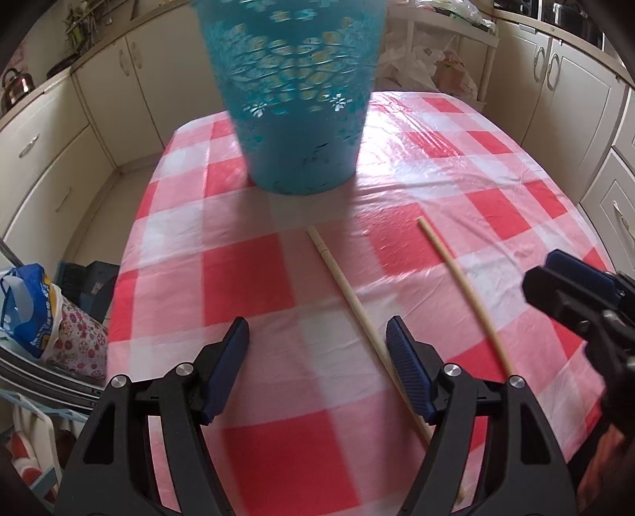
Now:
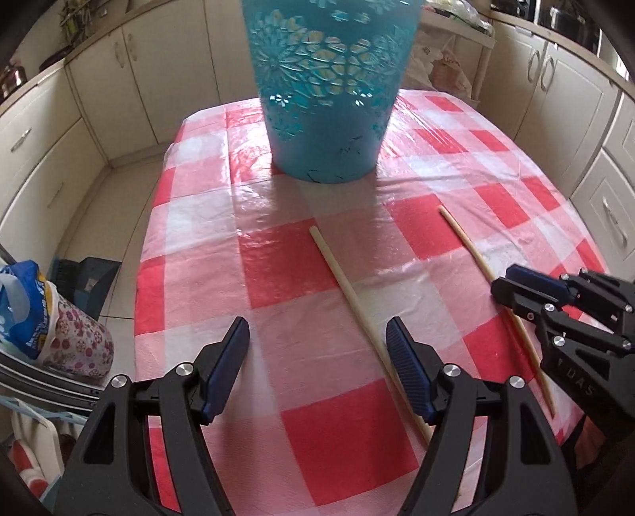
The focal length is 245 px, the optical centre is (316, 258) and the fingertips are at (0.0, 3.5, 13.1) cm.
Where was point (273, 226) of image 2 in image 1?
[234, 242]
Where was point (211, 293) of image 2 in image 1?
[174, 308]
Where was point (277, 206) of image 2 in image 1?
[242, 221]
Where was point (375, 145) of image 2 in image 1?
[349, 152]
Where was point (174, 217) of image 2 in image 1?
[150, 231]
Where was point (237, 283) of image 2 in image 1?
[196, 299]
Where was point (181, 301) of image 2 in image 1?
[146, 314]
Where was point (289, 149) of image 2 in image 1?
[255, 160]
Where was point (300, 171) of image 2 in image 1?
[267, 183]
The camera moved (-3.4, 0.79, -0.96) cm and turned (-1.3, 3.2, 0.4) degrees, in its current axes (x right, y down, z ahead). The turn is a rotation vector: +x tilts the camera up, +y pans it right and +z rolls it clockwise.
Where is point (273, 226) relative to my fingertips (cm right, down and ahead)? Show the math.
Same point in image 1: (234, 242)
Lens distortion: small
Corrected for the turn = (234, 242) rotated by (1.3, -3.2, -0.4) degrees = (218, 237)
Shift in x = 218 - 273 = -55 px
Pixels from centre = 218 - 316 = -98 px
Depth = (focal length * move right - pixels from centre * move ahead) / shift = (245 * (-3.4) - (-98) * (-0.96)) / (-55) = (-833 - 94.08) / (-55) = -927.08 / (-55) = 16.9 cm
Right of the camera = (x - centre x) * depth / focal length = (273 - 316) * 16.9 / 245 = -3.0 cm
Down from the camera = (y - centre y) * depth / focal length = (226 - 258) * 16.9 / 245 = -2.2 cm
From the fingertips = (right, down, depth) - fingertips = (-3.0, -2.2, 16.9) - (0.0, 3.5, 13.1) = (-3.0, -5.7, 3.8) cm
Between the fingers? no
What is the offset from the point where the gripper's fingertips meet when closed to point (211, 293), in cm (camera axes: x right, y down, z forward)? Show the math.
Same point in image 1: (174, 308)
Lens distortion: too large to triangulate
Estimated depth: about 13.7 cm
Right of the camera: about -6.3 cm
Down from the camera: about 2.1 cm
From the fingertips = (right, down, depth) - fingertips = (-6.3, 2.1, 13.7) - (0.0, 3.5, 13.1) = (-6.3, -1.4, 0.6) cm
Between the fingers? no
